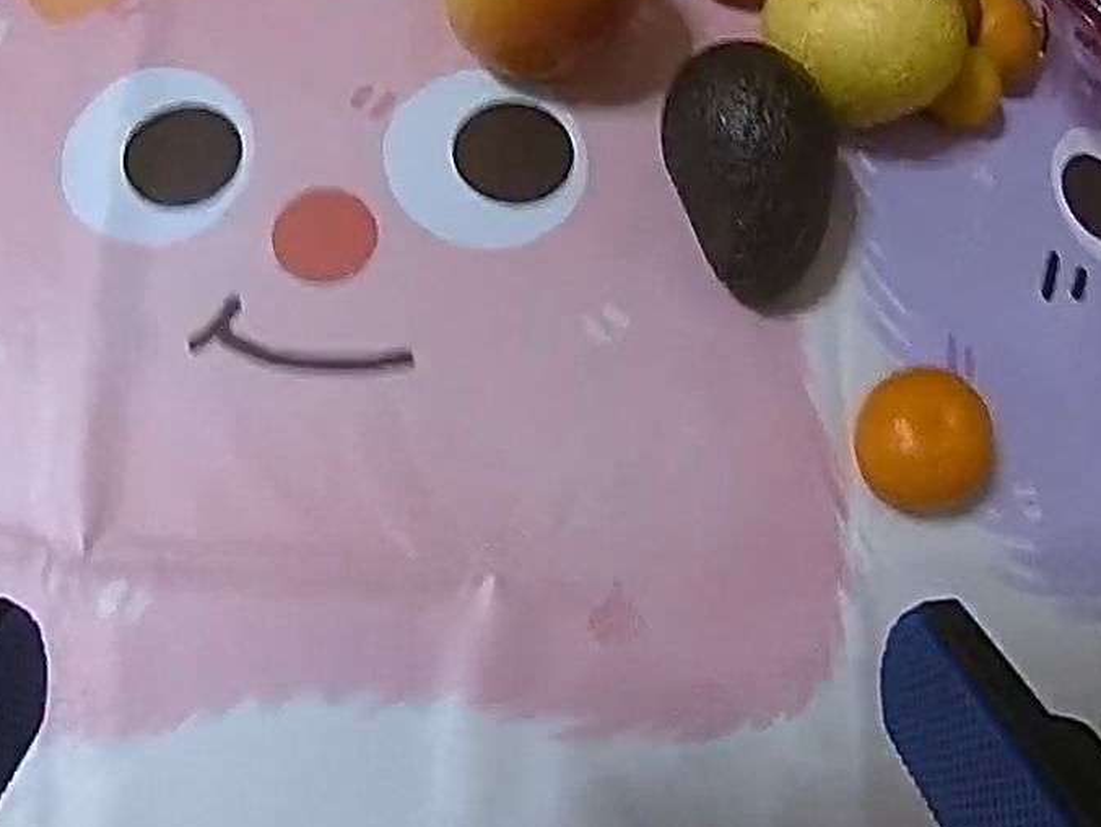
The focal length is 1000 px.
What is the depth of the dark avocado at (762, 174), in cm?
31.7
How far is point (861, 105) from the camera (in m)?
0.315
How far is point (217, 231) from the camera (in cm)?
32.0
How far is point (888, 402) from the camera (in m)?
0.288
